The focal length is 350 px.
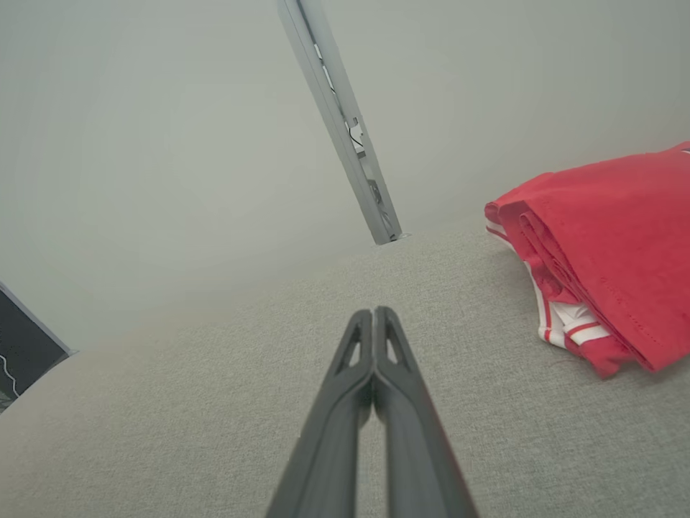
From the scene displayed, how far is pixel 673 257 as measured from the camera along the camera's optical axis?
0.661 feet

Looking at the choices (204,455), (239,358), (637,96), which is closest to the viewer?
(204,455)

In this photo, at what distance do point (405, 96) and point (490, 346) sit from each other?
56.9 cm

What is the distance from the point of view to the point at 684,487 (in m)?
0.14

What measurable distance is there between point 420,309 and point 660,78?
27.10 inches

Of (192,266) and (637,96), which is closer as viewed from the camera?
(637,96)

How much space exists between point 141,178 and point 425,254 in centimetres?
68.2

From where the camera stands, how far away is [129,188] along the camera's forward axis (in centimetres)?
82.0

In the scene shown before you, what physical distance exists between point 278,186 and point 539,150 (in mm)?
539

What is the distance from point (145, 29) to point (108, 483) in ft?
2.41

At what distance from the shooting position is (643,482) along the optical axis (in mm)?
151

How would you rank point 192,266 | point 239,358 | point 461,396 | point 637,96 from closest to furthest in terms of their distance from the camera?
point 461,396 < point 239,358 < point 637,96 < point 192,266

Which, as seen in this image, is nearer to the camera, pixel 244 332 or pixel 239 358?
pixel 239 358

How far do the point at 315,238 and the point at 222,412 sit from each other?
0.55 m

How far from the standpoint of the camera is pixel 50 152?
801 mm

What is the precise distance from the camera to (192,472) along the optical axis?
26.5cm

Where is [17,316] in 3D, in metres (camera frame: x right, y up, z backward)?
(-1.361, -0.241, -1.503)

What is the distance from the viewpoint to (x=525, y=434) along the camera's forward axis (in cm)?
19.2

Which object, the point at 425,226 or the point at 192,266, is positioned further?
the point at 192,266

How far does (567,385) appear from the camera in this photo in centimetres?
20.5

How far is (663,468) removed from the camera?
0.15 metres

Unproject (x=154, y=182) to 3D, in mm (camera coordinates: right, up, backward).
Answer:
(-415, 165, -809)

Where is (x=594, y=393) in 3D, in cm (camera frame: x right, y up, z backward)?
(14.9, -8.0, -19.5)
